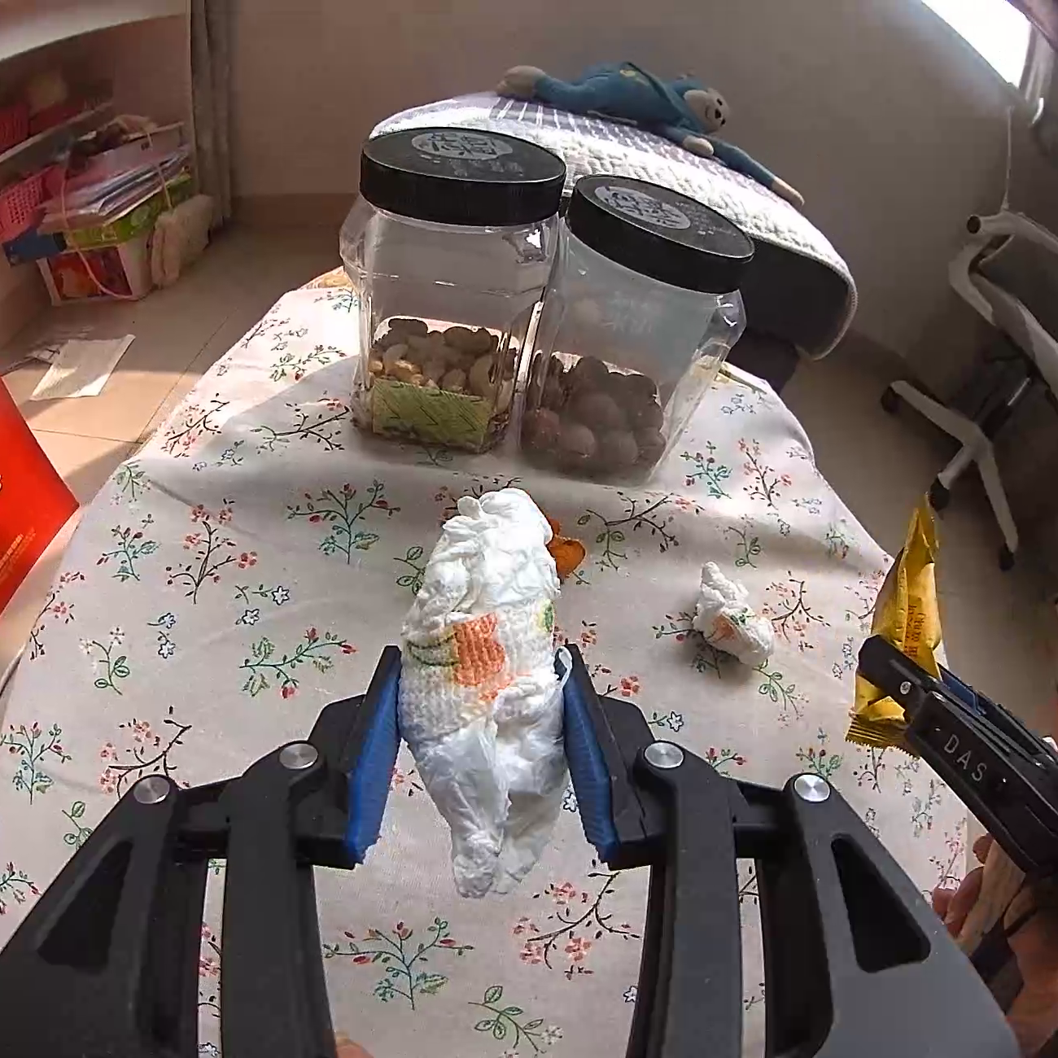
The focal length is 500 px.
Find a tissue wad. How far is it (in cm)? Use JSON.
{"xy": [480, 684], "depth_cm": 10.1}
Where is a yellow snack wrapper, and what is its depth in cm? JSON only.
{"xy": [905, 615], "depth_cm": 15.9}
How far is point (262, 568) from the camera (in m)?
0.237
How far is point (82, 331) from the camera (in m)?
0.723
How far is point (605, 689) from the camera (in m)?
0.226
